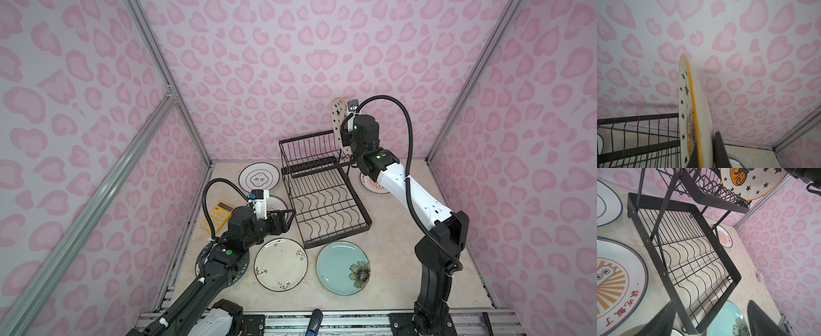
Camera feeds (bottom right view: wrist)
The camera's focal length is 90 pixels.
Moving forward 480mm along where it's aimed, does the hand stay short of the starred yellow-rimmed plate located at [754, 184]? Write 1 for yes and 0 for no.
0
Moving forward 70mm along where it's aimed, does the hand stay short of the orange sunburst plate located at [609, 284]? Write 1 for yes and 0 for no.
1
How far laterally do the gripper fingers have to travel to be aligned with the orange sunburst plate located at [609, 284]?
From here, 22.1cm left.
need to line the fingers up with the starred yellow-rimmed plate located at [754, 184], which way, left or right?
Going by the photo, right.
